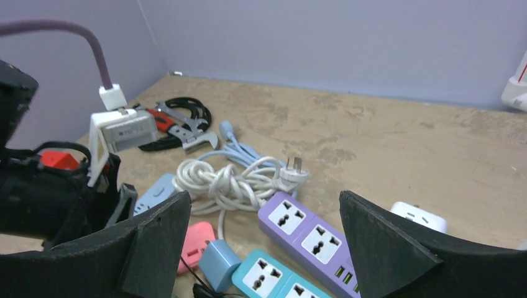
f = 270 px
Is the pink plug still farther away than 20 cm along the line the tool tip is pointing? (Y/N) N
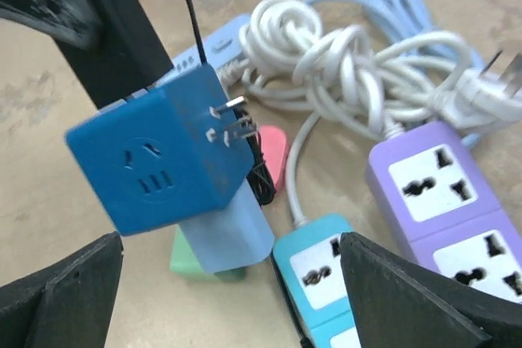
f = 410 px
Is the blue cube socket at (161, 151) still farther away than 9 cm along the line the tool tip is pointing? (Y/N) N
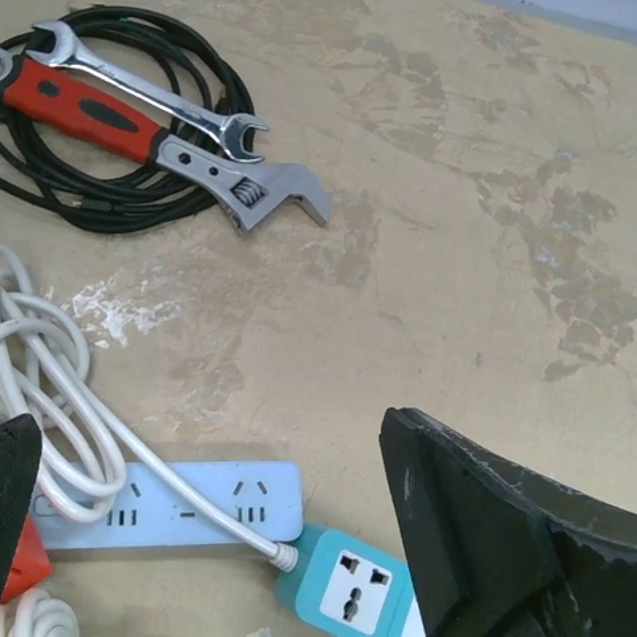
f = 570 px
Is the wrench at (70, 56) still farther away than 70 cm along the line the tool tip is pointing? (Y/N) N
